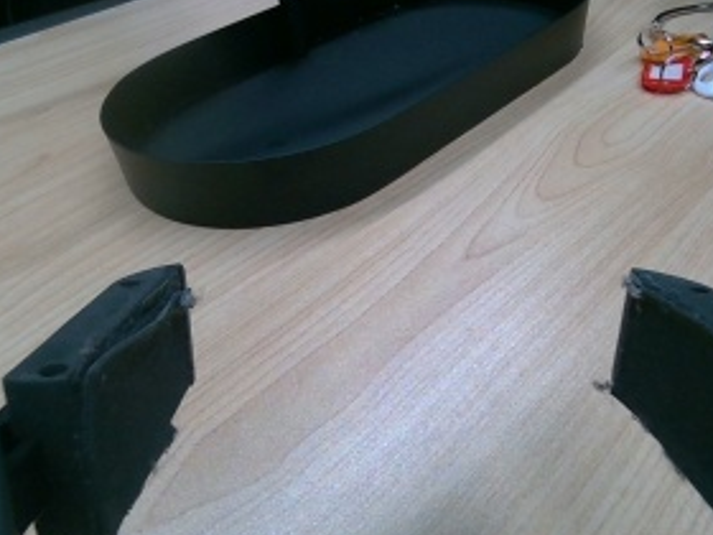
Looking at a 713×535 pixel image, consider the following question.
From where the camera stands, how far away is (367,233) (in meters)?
0.21

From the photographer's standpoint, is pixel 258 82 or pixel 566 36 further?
pixel 258 82

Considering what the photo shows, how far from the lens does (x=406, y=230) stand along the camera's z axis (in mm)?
214

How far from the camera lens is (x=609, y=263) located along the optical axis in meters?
0.19

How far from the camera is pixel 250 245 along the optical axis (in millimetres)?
217

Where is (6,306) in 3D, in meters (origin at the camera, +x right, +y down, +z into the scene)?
(-0.133, 0.015, 0.205)

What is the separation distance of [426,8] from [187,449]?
35.1cm

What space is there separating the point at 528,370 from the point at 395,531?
6.0cm

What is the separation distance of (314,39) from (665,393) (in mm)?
336

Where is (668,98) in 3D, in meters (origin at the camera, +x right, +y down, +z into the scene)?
(0.151, -0.082, 0.268)

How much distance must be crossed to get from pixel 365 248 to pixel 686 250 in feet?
0.36

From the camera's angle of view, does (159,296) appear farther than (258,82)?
No

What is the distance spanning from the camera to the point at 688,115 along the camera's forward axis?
0.833 feet

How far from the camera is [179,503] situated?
142mm

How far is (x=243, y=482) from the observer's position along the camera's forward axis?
14.4 cm

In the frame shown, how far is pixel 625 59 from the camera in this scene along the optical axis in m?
0.30

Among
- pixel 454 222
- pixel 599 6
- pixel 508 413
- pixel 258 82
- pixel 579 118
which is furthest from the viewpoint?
pixel 599 6

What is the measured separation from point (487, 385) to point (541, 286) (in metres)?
0.04

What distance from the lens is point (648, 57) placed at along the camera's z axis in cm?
28.3

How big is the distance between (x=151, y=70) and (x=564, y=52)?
0.723 feet

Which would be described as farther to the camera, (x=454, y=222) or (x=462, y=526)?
(x=454, y=222)

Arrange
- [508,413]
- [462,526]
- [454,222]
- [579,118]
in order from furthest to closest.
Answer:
[579,118] → [454,222] → [508,413] → [462,526]

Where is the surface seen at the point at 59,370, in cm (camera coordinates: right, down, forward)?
(-3.5, 1.2, 6.4)
